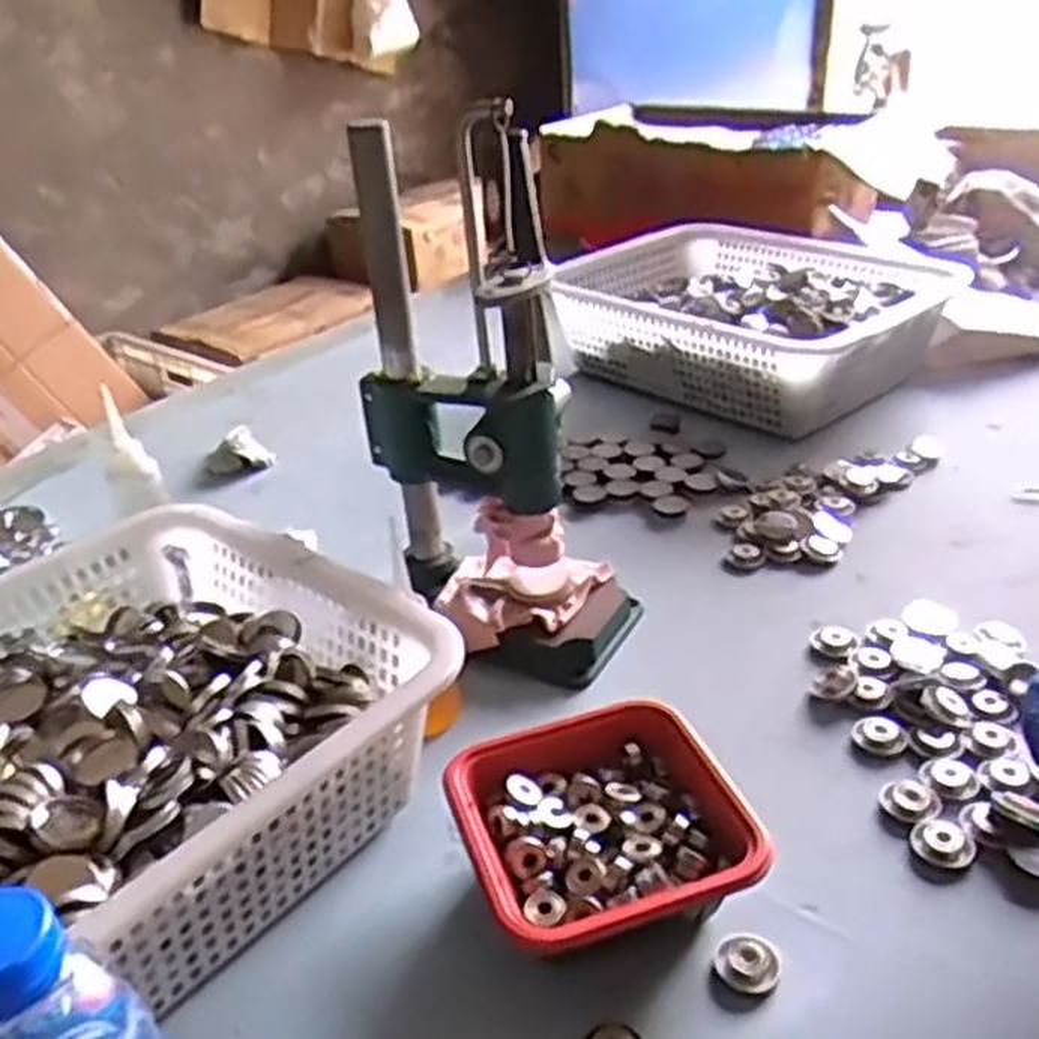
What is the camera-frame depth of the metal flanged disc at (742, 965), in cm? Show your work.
Edge pixels: (711, 965), (782, 965)
Real size parallel to the image plane ≈ 3.8 cm
Size in pixels = 782 - 711 = 71 px
Focal length ≈ 1000 px
Depth = focal length · real size / size in pixels = 1000 · 3.8 / 71 = 53.5 cm
